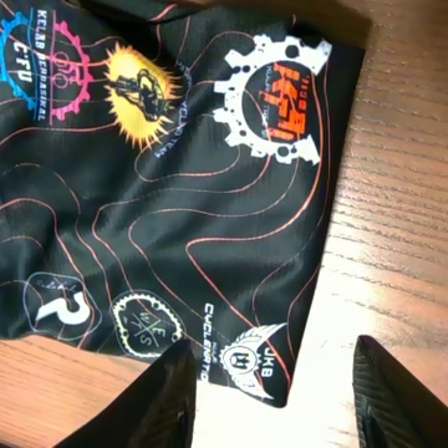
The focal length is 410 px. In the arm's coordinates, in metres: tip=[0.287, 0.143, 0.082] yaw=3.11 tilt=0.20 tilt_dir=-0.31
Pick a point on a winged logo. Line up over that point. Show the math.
Winged logo: at (240, 360)
Where the gripper would land: (311, 229)
Error right in the image ≈ -0.031 m
Error up in the image ≈ -0.068 m
Image right, in the arm's axes = (cos(yaw), sin(yaw)) = (cos(3.11), sin(3.11)) = (-1.000, 0.032)
Image up, in the arm's axes = (-sin(yaw), cos(yaw)) = (-0.032, -1.000)
Move = error right · image right + error up · image up = -0.031 · (-1.000, 0.032) + (-0.068) · (-0.032, -1.000) = (0.033, 0.067) m
New position = tip + move = (0.287, 0.143) + (0.033, 0.067) = (0.320, 0.210) m
Length of the move = √(0.033² + 0.067²) = 0.075 m
Lined up to begin with (within 0.02 m)? 0.075 ≥ 0.02, so no
